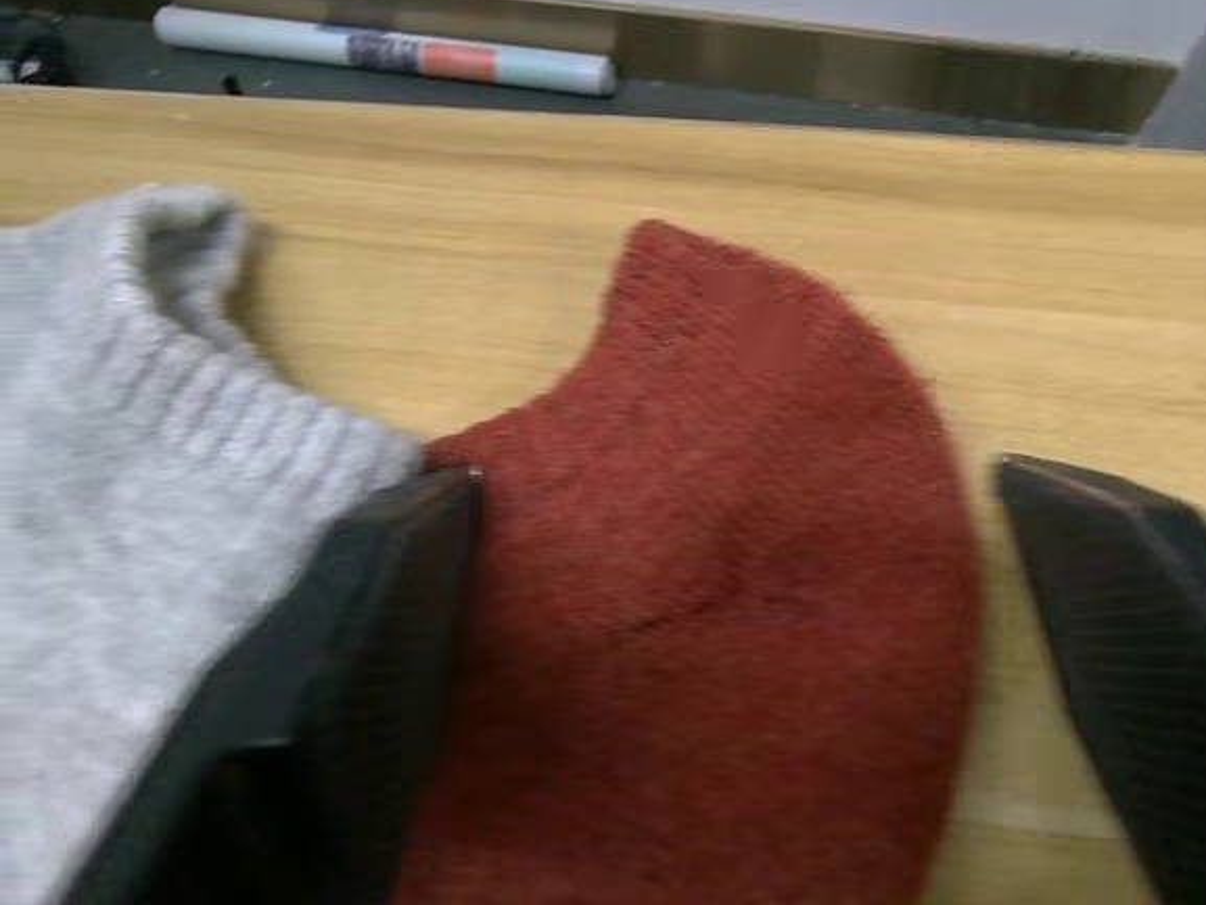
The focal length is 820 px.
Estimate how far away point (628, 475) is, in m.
0.109
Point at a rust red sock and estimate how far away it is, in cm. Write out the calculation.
Pixel: (713, 552)
Edge pixels: (483, 559), (981, 598)
Size in the image = sqrt((981 - 483)^2 + (598 - 559)^2) = 500 px
True size: about 6.3 cm
Distance = focal length * true size / size in the image = 820 * 6.3 / 500 = 10.3 cm
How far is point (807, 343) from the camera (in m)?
0.119
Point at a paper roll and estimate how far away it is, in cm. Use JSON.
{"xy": [389, 55], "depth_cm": 94.7}
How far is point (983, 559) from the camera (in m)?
0.108
